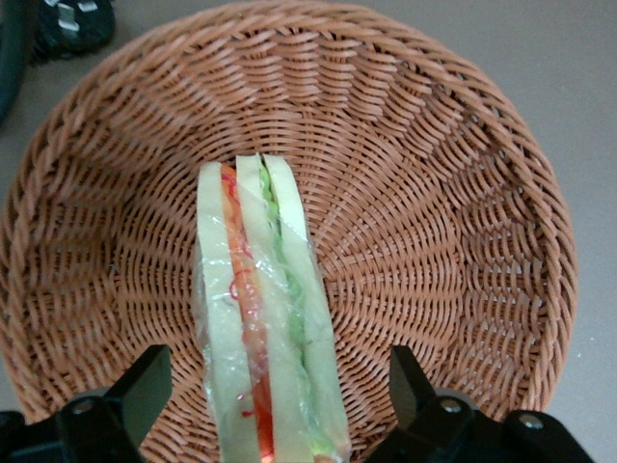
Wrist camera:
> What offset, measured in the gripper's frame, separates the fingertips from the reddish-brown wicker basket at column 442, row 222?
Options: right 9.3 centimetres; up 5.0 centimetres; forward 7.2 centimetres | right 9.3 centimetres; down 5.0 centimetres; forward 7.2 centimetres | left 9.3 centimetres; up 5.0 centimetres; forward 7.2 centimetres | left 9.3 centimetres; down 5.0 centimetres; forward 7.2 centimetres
right 9.3 centimetres; up 5.0 centimetres; forward 7.2 centimetres
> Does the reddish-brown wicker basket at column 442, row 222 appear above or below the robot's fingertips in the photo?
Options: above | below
above
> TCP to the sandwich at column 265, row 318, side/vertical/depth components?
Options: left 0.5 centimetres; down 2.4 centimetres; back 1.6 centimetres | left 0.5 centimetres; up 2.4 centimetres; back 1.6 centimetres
left 0.5 centimetres; up 2.4 centimetres; back 1.6 centimetres
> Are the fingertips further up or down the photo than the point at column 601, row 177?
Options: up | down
down
